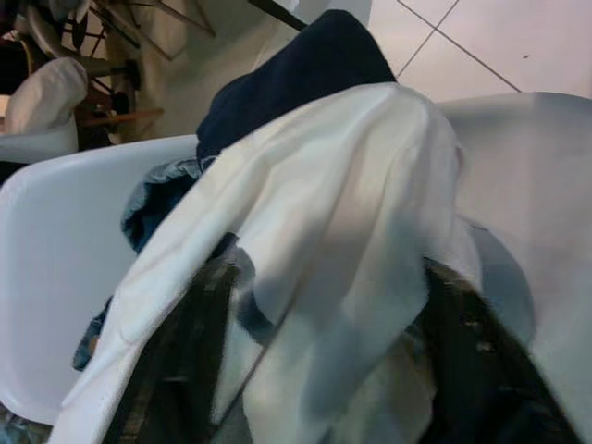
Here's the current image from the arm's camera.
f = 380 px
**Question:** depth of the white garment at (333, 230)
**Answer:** Its depth is about 0.12 m.

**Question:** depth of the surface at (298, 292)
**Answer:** Its depth is about 0.11 m.

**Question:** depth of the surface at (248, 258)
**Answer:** Its depth is about 0.12 m.

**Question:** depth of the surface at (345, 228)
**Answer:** Its depth is about 0.11 m.

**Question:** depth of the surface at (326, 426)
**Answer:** Its depth is about 0.10 m.

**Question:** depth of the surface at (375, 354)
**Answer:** Its depth is about 0.10 m.

